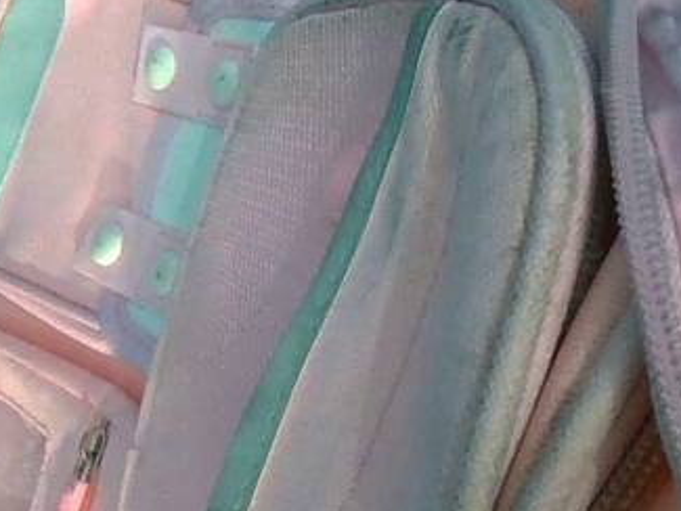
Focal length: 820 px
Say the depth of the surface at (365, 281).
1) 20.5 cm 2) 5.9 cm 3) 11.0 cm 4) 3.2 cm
3)
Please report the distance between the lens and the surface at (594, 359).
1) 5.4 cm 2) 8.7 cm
2)
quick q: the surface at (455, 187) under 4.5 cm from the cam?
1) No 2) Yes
1)
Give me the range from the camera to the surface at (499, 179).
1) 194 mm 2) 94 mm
2)
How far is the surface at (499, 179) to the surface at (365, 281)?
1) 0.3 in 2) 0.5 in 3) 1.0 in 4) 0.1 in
3)
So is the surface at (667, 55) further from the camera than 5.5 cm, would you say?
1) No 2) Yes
2)
